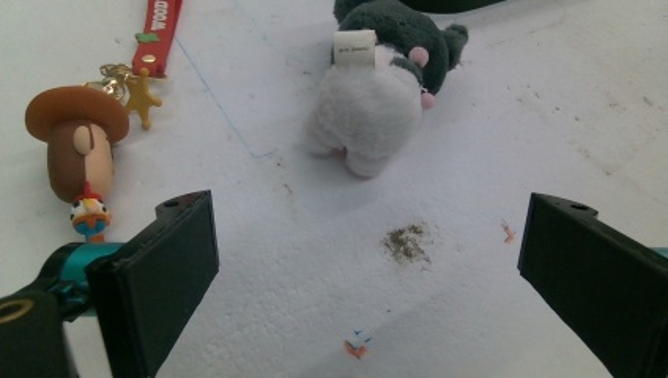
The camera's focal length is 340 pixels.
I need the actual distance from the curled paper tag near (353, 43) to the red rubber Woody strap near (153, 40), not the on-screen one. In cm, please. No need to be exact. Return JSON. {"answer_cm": 14}
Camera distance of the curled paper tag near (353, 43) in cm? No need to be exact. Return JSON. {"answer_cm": 14}
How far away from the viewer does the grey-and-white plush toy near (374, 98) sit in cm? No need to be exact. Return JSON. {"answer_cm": 14}
